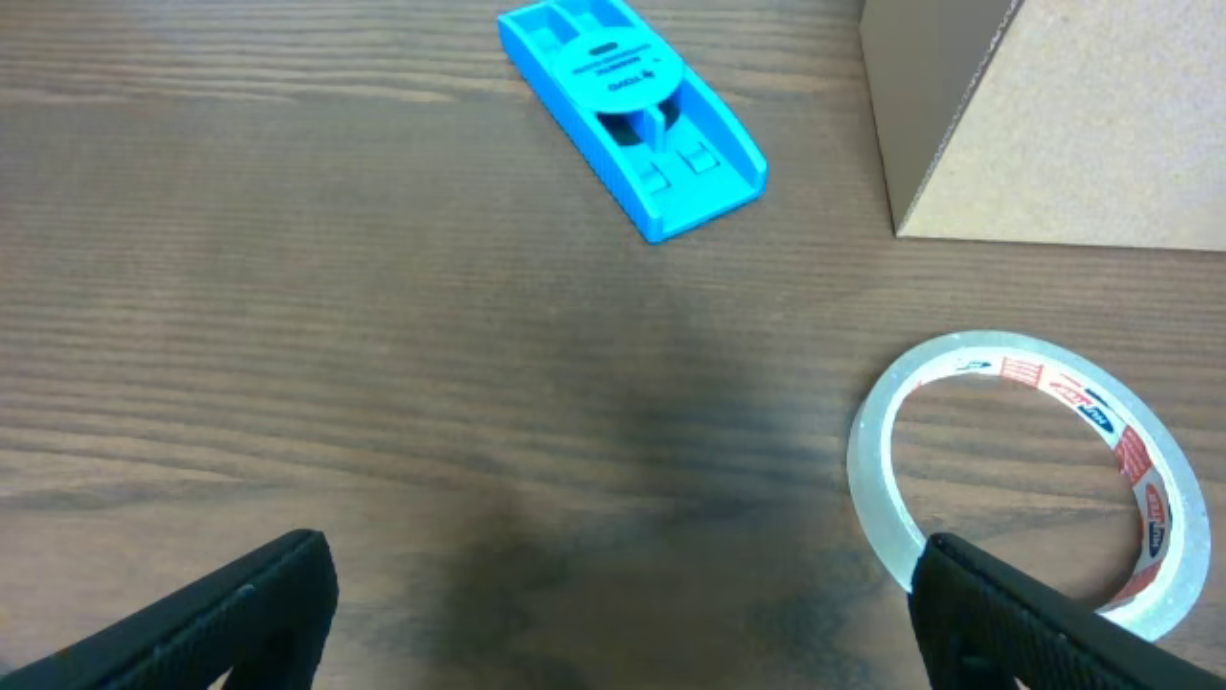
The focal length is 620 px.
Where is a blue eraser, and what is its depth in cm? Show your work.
Location: (665, 144)
Opposite edges: (577, 145), (684, 64)
Size in the image = √((684 − 577)² + (145 − 64)²) = 134 px
Actual size ≈ 5.3 cm
Depth = focal length × actual size / size in the image = 620 × 5.3 / 134 = 24.5 cm
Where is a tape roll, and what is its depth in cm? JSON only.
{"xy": [989, 353], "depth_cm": 19.7}
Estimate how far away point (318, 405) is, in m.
0.20
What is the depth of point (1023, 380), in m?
0.20
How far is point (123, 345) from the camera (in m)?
0.22
